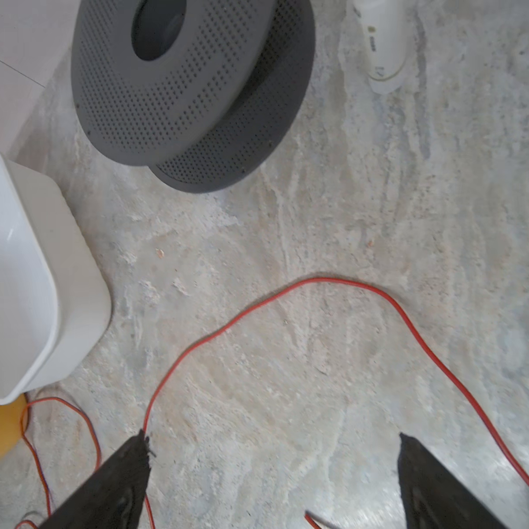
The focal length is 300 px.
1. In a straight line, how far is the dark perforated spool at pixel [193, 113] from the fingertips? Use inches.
approx. 7.6 in
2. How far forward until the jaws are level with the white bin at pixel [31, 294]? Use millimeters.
approx. 288 mm
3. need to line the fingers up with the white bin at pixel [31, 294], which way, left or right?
left
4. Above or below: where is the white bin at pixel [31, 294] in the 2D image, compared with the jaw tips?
above
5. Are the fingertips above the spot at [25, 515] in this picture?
yes
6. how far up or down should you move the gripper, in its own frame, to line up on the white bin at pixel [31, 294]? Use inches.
down by 3.9 in
